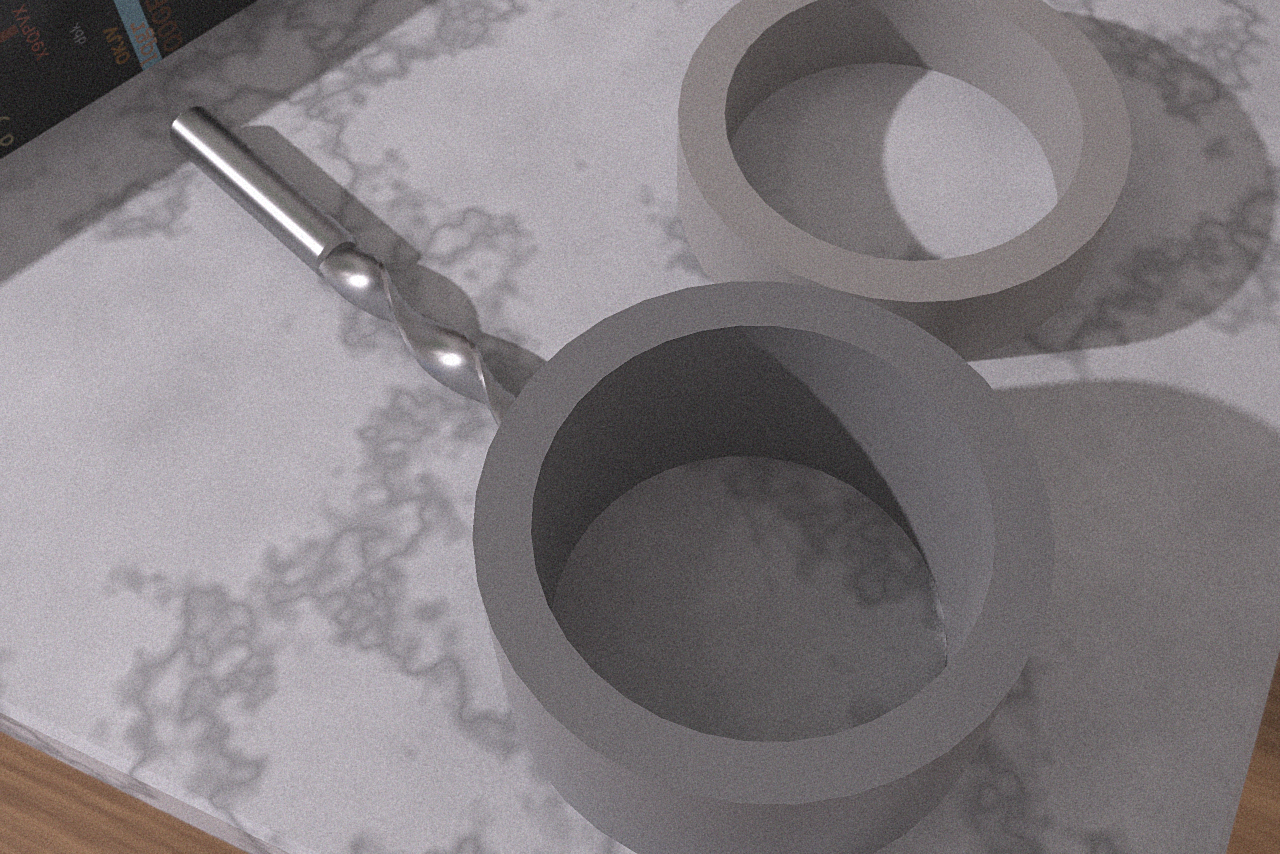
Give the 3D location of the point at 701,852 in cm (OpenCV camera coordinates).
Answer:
(1.0, 7.1, 25.3)

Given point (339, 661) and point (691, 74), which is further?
point (691, 74)

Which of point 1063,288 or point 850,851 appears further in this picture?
point 1063,288

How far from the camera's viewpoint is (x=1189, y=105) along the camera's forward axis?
1.161 feet

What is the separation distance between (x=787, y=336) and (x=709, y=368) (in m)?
0.017

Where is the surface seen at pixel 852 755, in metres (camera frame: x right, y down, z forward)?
(0.032, 0.050, 0.228)

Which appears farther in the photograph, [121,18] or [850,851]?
[121,18]

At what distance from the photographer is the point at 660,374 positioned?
0.899 ft

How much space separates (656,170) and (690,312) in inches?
3.42

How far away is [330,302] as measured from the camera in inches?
12.95

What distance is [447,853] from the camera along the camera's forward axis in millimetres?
269

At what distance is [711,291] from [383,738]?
102mm

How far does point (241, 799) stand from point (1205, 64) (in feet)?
0.893

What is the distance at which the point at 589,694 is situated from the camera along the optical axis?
233 mm

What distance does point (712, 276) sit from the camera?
32.9cm

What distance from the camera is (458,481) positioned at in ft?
1.006

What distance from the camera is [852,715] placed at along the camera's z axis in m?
0.281

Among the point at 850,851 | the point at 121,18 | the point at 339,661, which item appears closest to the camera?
the point at 850,851

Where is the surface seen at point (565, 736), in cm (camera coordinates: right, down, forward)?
(-1.2, 4.8, 23.5)

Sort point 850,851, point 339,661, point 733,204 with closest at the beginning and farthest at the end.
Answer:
1. point 850,851
2. point 339,661
3. point 733,204

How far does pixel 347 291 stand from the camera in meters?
0.323

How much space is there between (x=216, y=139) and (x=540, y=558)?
0.448 ft

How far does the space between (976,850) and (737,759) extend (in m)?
0.066
